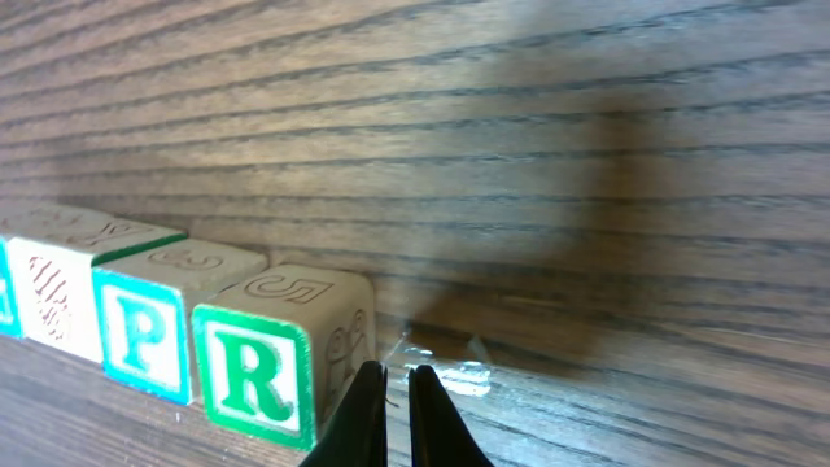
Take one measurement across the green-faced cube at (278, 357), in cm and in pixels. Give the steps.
Actual size ≈ 4.0 cm
Opposite edges: (199, 357), (374, 357)
Size in the image = 374 - 199 = 175 px
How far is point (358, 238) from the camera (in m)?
0.11
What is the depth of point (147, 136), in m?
0.12
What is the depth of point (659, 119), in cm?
7.9
